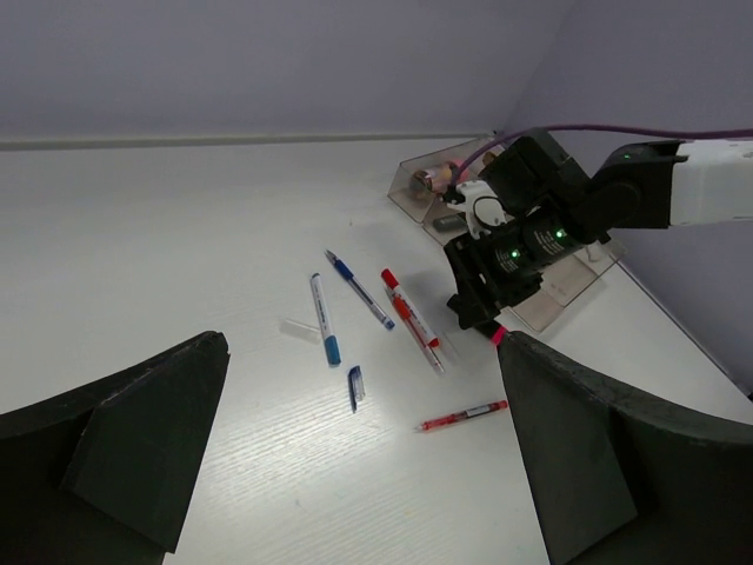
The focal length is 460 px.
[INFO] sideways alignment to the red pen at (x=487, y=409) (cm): 12.5 right
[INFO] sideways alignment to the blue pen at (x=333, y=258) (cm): 5.1 left
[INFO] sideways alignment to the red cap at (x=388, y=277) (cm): 1.9 right
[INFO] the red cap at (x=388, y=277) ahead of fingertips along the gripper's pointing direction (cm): 30.2
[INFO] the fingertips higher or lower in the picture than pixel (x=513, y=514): higher
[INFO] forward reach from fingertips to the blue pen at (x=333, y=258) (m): 0.316
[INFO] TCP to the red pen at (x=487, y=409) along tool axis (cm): 13.4
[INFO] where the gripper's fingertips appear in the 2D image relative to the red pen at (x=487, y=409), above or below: above
